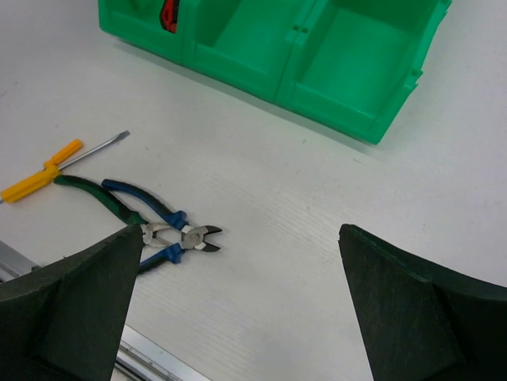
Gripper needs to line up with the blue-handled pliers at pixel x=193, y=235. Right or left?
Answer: left
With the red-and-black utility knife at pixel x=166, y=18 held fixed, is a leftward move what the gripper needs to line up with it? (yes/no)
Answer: yes
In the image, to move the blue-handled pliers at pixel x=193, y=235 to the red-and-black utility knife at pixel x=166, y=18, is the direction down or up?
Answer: up
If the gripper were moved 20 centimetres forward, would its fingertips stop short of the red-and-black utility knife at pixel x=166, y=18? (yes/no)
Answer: yes
